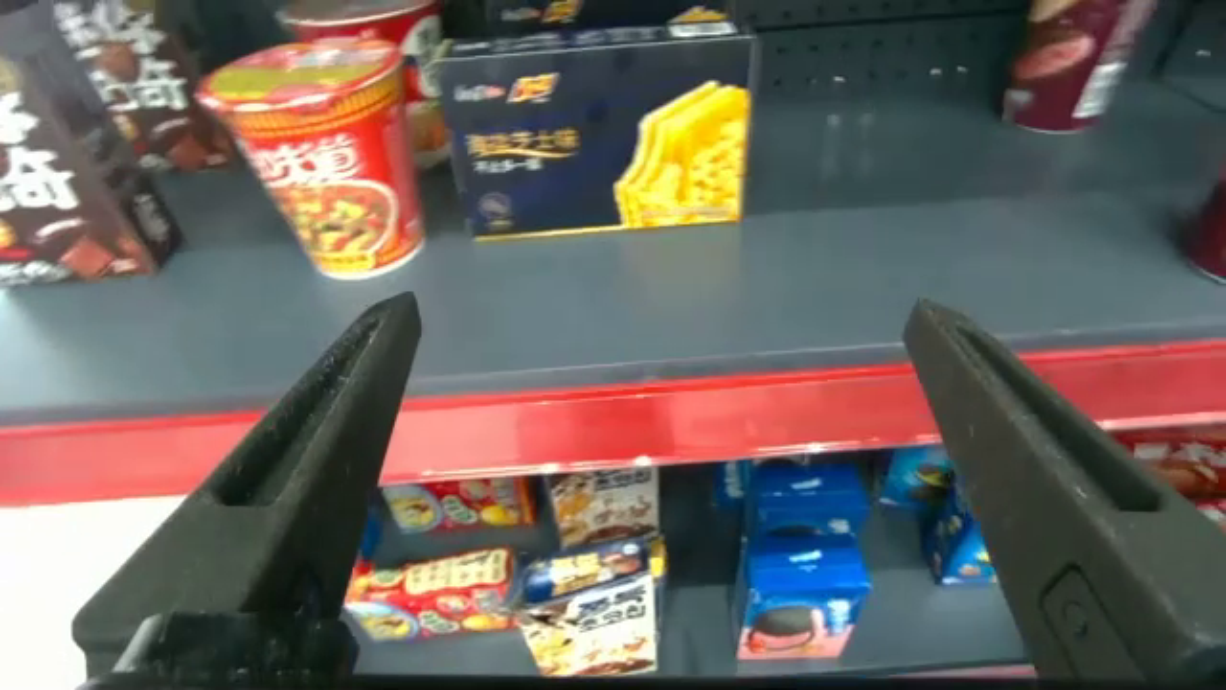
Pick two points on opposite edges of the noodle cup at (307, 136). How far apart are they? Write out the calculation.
Actual span ≈ 12.0 cm
Opposite edges: (296, 43), (324, 273)
Span in pixels = √((324 - 296)² + (273 - 43)²) = 232 px
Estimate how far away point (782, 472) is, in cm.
56.9
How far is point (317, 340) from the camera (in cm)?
30.4
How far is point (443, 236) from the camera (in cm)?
36.8
